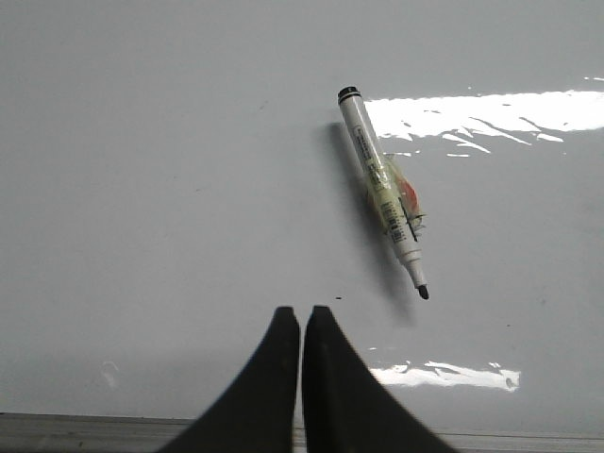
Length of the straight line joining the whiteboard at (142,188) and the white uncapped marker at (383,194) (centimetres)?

15.0 cm

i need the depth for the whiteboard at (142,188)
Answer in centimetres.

29.5 cm

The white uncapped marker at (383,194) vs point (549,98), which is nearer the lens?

the white uncapped marker at (383,194)

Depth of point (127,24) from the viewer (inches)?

13.2 in

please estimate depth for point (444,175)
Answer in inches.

11.7 in

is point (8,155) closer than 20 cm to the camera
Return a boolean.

false

